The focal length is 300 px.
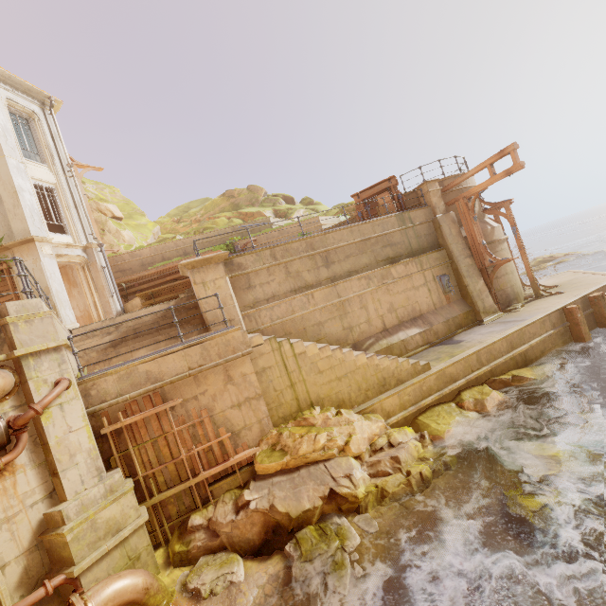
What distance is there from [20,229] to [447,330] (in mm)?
19224

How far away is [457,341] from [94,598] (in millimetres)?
12467

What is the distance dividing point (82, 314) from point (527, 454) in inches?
779

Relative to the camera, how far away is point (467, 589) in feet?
16.0

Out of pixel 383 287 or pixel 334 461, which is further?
pixel 383 287

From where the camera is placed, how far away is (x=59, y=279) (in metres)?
13.7

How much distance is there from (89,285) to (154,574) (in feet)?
46.8

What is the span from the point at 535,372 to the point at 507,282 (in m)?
5.71

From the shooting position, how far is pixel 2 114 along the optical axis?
45.6 feet

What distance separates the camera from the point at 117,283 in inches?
677

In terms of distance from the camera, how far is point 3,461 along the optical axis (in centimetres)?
516

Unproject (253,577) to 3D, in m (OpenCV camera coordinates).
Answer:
(-0.97, 5.35, 5.92)

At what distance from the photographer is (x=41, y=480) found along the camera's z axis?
5.66m

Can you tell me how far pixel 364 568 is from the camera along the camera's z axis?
18.6 ft

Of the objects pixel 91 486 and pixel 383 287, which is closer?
pixel 91 486

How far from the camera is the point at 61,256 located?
14625mm

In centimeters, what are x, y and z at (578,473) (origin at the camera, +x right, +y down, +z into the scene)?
(563, 350, 621)

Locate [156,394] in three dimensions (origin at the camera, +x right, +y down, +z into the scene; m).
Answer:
(-3.47, 2.17, 7.19)

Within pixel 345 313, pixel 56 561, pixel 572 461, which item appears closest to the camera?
pixel 56 561

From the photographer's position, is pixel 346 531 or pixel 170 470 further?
pixel 170 470

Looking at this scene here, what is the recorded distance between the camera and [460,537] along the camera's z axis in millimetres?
5719

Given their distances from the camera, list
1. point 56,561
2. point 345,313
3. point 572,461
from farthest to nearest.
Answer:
point 345,313, point 572,461, point 56,561

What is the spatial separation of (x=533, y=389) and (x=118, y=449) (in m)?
12.2
